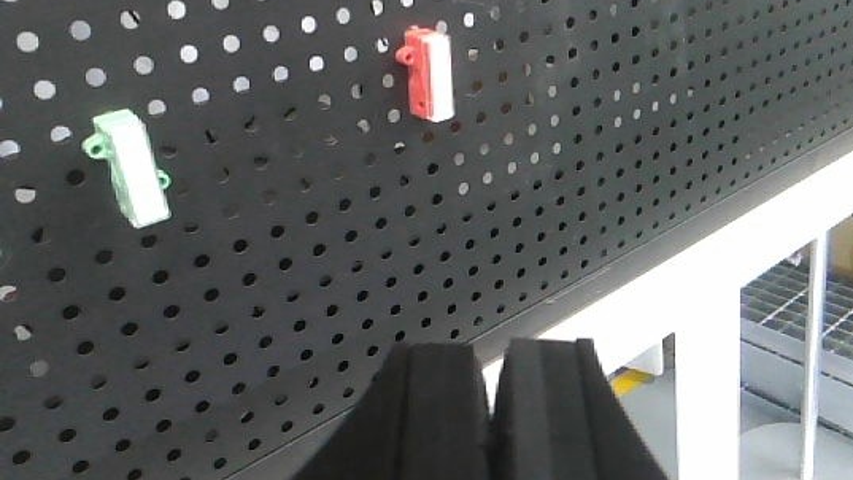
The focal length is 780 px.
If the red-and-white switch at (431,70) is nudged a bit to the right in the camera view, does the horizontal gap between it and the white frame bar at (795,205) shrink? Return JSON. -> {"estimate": "yes"}
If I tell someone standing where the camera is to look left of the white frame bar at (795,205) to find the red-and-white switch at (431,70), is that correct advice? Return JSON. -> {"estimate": "yes"}
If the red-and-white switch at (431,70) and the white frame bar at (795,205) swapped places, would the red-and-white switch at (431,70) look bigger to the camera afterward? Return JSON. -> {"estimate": "no"}
